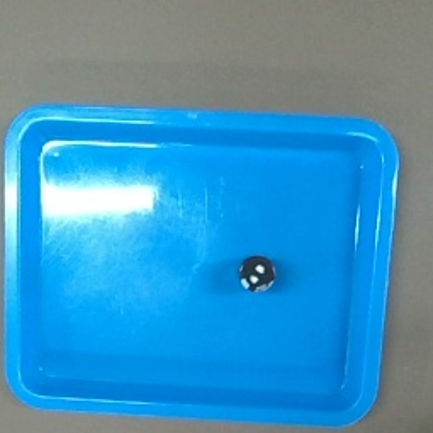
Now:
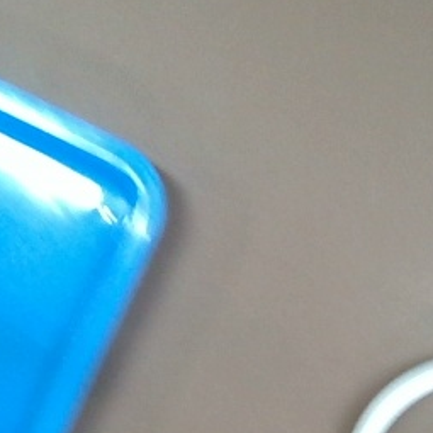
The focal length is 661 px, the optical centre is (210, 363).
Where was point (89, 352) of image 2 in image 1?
[383, 265]
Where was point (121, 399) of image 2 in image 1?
[402, 293]
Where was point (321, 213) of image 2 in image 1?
out of view
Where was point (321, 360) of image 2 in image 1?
out of view
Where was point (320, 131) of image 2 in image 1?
out of view
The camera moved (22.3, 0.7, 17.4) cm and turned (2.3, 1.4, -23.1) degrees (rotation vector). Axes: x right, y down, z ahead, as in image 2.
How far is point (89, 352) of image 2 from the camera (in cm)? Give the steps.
In image 1: (383, 265)
Lens distortion: small
Without the rotation = (383, 265) rotated by (-2.3, -1.4, 23.1) degrees = (385, 363)
Shift in x = 385 - 89 = 296 px
Pixels from centre = 385 - 210 = 175 px
Depth = (focal length × move right - pixels from centre × move ahead) / shift = (661 × 22.3 - 175 × 17.4) / 296 = (14740.3 - 3045) / 296 = 11695.3 / 296 = 39.5 cm
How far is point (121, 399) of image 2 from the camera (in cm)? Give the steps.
In image 1: (402, 293)
Lens distortion: small
Without the rotation = (402, 293) rotated by (-2.3, -1.4, 23.1) degrees = (392, 396)
Shift in x = 392 - 121 = 271 px
Pixels from centre = 392 - 210 = 182 px
Depth = (focal length × move right - pixels from centre × move ahead) / shift = (661 × 22.3 - 182 × 17.4) / 271 = (14740.3 - 3166.8) / 271 = 11573.5 / 271 = 42.7 cm
